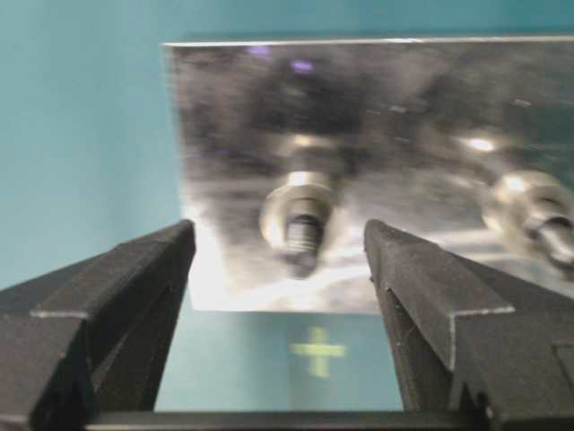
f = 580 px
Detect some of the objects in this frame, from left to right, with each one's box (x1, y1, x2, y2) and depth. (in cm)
- shiny metal plate: [165, 37, 574, 313]; 19.7 cm
- metal threaded bolt: [286, 215, 323, 278]; 16.0 cm

